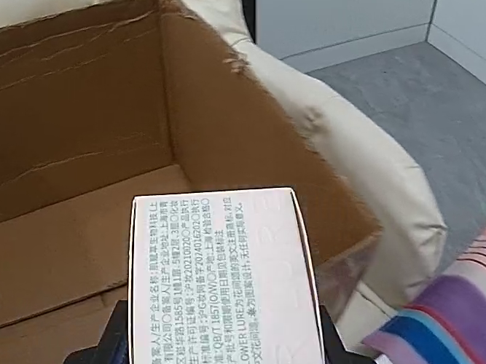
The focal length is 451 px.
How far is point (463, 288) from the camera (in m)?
0.354
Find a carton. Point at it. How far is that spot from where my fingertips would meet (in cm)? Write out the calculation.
Where the fingertips would meet: at (218, 323), depth: about 12.9 cm
Carton: at (224, 295), depth: about 9.9 cm
Forward = object depth - fingertip depth = 9.9 - 12.9 = -3.0 cm
Right of the fingertips: about 0.1 cm
Down from the fingertips: about -1.5 cm
Distance = sqrt(forward^2 + right^2 + down^2) = sqrt((-3.0)^2 + 0.1^2 + (-1.5)^2) = 3.4 cm
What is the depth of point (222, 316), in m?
0.096
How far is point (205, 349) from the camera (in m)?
0.092
